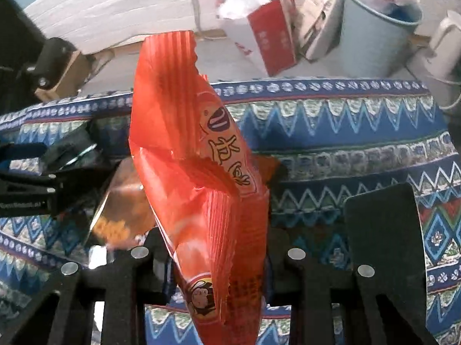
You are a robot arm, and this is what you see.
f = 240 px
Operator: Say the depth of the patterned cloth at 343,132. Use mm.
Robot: 204 millimetres from the camera.
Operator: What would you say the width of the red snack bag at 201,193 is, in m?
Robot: Best guess: 0.041 metres.
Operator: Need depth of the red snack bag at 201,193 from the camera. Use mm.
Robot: Roughly 77 millimetres from the viewpoint.
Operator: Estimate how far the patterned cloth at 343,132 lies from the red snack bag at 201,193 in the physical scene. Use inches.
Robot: Looks like 7.1 inches.
